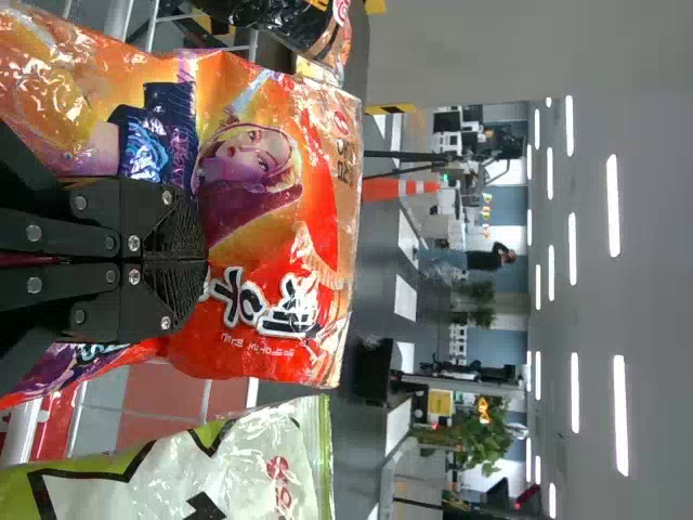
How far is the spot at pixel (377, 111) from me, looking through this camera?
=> 88.2 in
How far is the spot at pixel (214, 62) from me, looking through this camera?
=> 7.0 in
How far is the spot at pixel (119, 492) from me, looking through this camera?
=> 5.9 in
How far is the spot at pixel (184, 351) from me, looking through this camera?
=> 6.6 in
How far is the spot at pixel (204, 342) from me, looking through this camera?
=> 6.6 in
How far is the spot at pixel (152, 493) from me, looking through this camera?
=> 6.0 in
